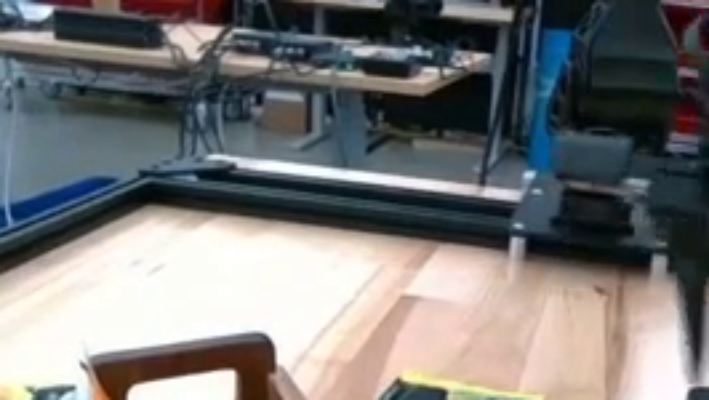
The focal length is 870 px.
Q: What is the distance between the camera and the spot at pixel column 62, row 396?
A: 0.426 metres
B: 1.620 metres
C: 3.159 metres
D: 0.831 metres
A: A
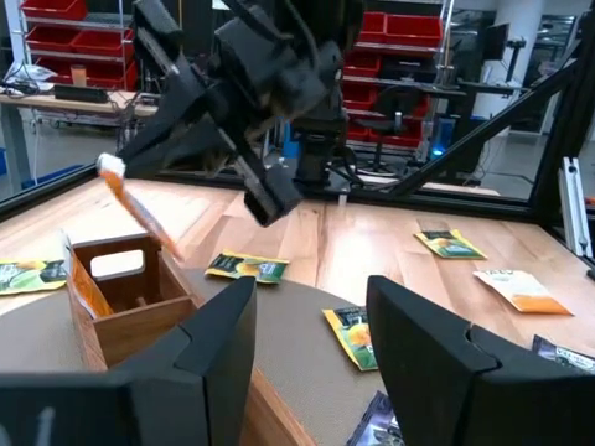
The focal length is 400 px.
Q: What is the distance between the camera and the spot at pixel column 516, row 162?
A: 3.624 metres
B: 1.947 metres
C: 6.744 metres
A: A
